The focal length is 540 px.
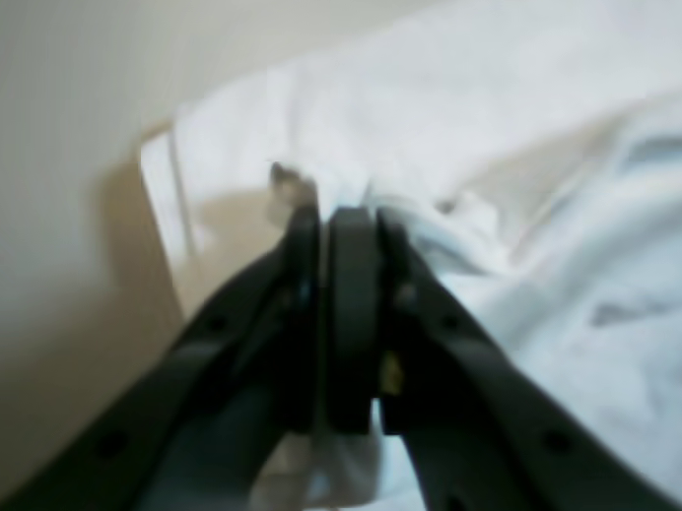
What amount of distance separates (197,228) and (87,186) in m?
0.048

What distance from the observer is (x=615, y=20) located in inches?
5.52

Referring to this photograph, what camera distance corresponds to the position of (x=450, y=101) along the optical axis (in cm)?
15.1

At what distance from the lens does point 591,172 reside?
139mm

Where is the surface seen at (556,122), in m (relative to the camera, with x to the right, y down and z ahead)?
(0.058, -0.036, 0.145)

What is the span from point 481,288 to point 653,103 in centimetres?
6.4

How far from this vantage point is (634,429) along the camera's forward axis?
0.491ft

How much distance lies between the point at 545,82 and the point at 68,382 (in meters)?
0.195

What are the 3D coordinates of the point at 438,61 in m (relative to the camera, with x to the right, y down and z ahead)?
(0.027, -0.054, 0.149)

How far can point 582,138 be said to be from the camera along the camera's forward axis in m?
0.141

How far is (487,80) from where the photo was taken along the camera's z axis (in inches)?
5.90

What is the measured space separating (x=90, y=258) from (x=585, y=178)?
0.525 ft

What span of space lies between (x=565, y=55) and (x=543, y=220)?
45mm

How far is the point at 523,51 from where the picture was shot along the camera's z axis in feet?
0.481

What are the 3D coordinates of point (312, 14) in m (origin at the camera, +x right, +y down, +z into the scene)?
(-0.008, -0.068, 0.153)

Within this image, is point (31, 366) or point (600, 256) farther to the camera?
point (31, 366)

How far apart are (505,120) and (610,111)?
0.087 ft

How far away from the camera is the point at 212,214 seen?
162 millimetres

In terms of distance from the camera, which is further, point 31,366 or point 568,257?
point 31,366

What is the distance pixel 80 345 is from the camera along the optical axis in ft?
0.651

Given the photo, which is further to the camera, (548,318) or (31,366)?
(31,366)
